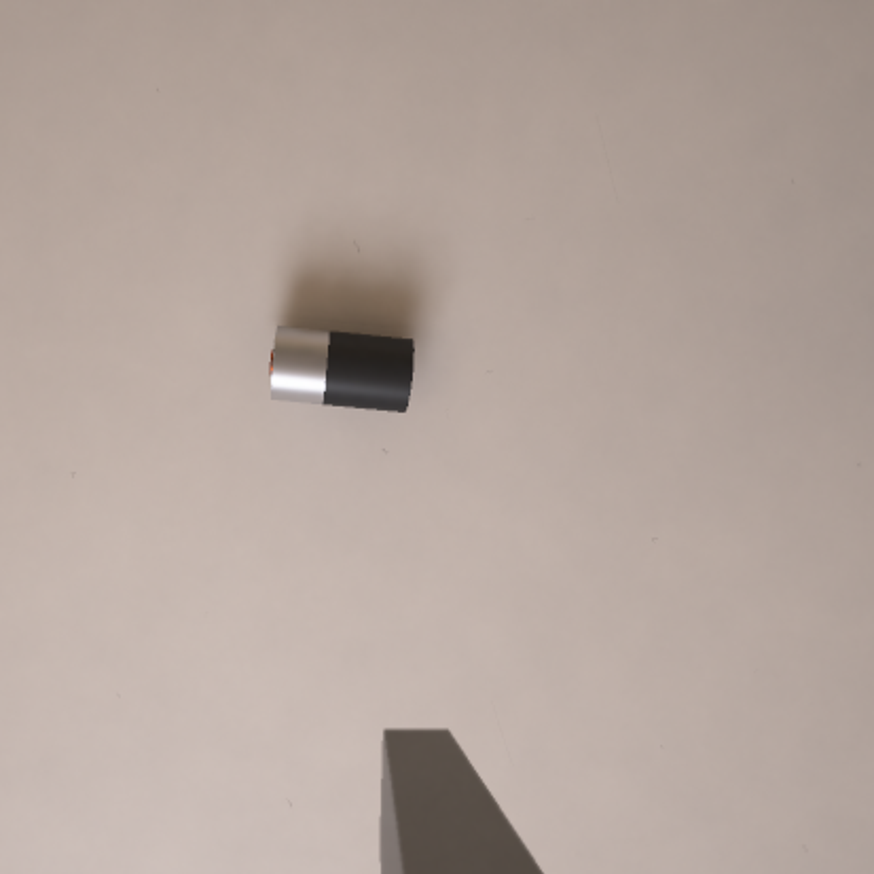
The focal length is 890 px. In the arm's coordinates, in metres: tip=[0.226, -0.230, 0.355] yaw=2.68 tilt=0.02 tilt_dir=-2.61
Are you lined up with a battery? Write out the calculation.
Battery: at (341, 369)
Going straight down, the gripper lands at: (256, 396)
Gap right in the picture ~ 0.039 m
Gap up in the picture ~ 0.016 m
Picture right, in the arm's axes = (cos(yaw), sin(yaw)) = (cos(2.68), sin(2.68)) = (-0.895, 0.445)
Picture up, in the arm's axes = (-sin(yaw), cos(yaw)) = (-0.445, -0.895)
Move = gap right * picture right + gap up * picture up = 0.039 * (-0.895, 0.445) + 0.016 * (-0.445, -0.895) = (-0.042, 0.003) m
Goal = tip + move = (0.226, -0.230) + (-0.042, 0.003) = (0.184, -0.227) m
Distance to move = sqrt((-0.042)**2 + 0.003**2) = 0.042 m
Lined up (within 0.02 m)? 0.042 >= 0.02, so no
